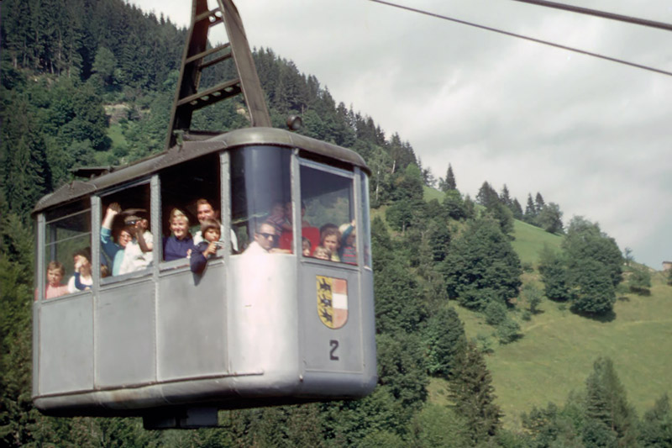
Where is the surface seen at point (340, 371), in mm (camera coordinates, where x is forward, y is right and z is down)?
(11125, 52, 1651)

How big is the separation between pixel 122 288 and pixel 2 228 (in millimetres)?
60432

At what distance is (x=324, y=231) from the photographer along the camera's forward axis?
1154 centimetres

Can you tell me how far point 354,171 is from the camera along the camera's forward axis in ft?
39.7

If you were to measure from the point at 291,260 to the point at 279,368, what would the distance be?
1181 millimetres

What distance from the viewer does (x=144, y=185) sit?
1194 centimetres

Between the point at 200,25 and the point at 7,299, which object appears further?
the point at 7,299

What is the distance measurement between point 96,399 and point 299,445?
68364 mm

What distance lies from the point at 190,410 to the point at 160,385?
2.95ft

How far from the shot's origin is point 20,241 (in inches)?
2576

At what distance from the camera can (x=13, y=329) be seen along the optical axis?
56.2 meters

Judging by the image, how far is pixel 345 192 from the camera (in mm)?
11969

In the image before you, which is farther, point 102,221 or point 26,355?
point 26,355

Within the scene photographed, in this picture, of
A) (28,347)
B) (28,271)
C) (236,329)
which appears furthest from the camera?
(28,271)

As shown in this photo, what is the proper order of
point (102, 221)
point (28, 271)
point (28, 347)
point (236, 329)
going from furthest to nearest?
point (28, 271)
point (28, 347)
point (102, 221)
point (236, 329)

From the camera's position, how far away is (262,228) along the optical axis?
424 inches

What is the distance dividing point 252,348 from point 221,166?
2.09m

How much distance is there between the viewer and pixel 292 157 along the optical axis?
1116 centimetres

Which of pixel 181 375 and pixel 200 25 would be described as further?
pixel 200 25

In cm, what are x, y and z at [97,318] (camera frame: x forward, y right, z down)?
(1218, -292, 115)

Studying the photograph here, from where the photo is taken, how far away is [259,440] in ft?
250

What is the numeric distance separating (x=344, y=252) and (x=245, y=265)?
1.47 meters

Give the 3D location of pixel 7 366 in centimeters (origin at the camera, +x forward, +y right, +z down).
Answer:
(5275, -1737, 752)
